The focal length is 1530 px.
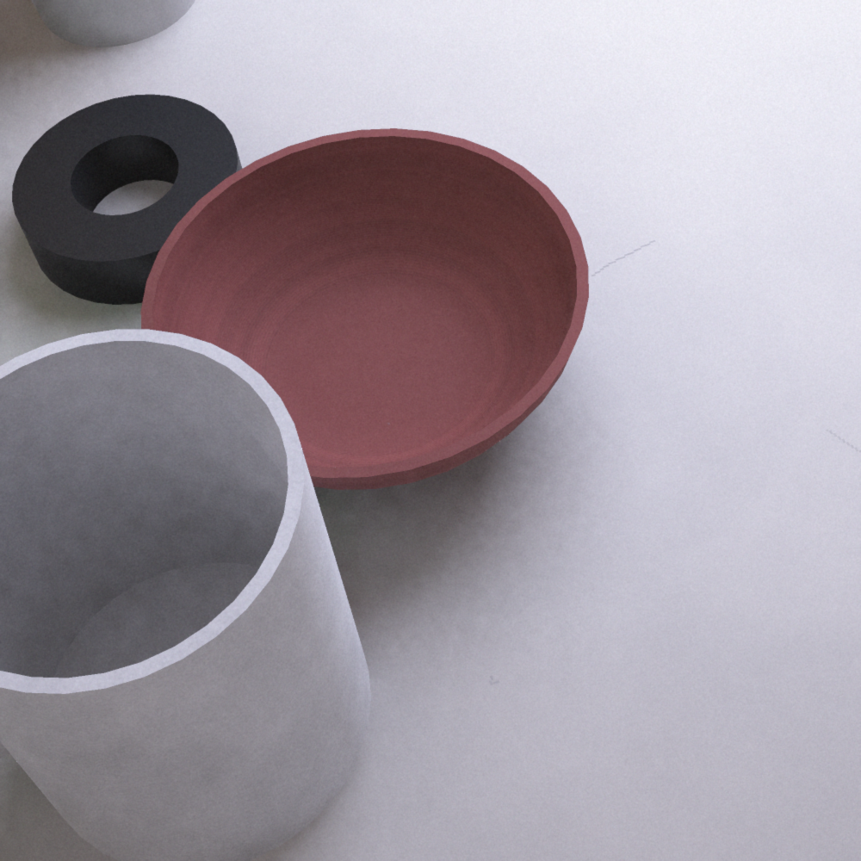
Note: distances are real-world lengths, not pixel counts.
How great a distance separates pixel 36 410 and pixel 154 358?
28 mm

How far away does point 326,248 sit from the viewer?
1.414 ft

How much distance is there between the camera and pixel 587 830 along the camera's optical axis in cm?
33.8

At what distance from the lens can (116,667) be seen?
36.8 centimetres

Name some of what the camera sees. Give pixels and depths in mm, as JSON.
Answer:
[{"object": "bowl", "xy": [382, 295], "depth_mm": 427}]

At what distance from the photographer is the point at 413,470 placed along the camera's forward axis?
0.357 m

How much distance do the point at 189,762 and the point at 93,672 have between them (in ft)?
0.265

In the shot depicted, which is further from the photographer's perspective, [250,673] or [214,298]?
[214,298]

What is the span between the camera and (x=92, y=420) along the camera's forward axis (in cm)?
32.9

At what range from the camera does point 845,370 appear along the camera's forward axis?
401mm

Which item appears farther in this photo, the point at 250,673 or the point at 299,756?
the point at 299,756

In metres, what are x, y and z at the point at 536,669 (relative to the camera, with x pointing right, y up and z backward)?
(0.025, -0.057, -0.361)

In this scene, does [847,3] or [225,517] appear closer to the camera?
[225,517]

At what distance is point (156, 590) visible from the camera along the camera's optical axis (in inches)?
14.94

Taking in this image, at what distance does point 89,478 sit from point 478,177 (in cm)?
14.1

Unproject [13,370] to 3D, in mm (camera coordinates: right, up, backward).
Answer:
(-84, 12, -307)

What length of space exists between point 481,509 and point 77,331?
0.133 meters

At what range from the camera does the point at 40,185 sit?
44.4 cm
